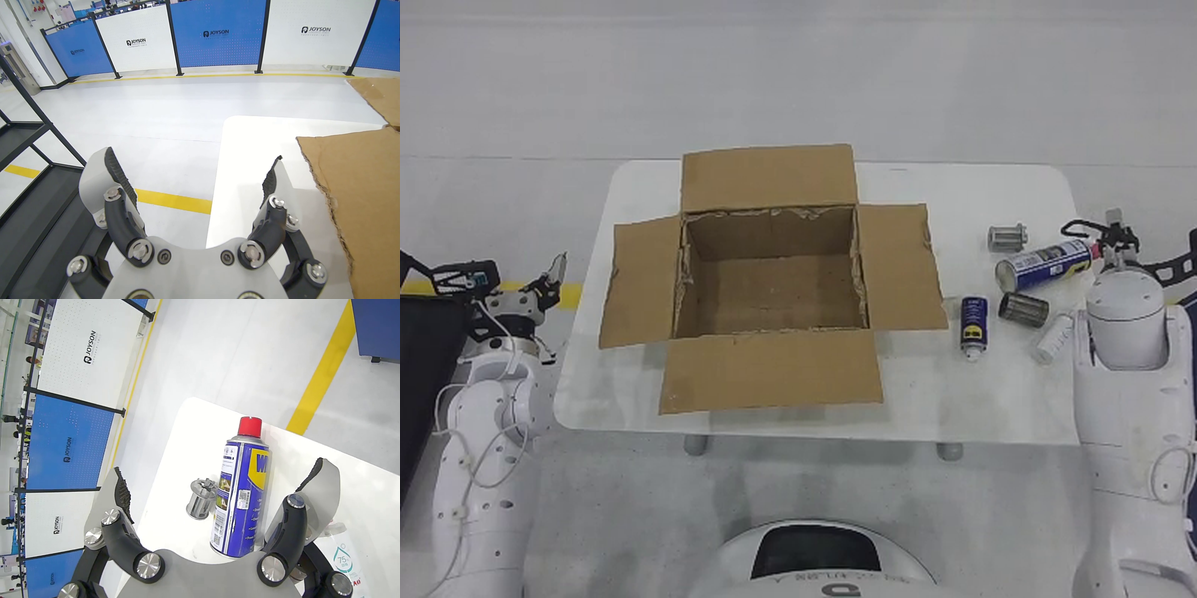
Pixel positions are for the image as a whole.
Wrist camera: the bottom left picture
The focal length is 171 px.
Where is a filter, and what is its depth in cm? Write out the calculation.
Location: (200, 500)
Edge pixels: (198, 519), (205, 479)
Apparent span = sqrt((205 - 198)^2 + (519 - 479)^2) = 41 px
Physical span ≈ 7.2 cm
Depth = focal length * physical span / apparent span = 171 * 7.2 / 41 = 30.0 cm
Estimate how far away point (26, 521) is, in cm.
235.5
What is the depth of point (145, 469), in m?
2.036
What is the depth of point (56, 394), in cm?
204.8
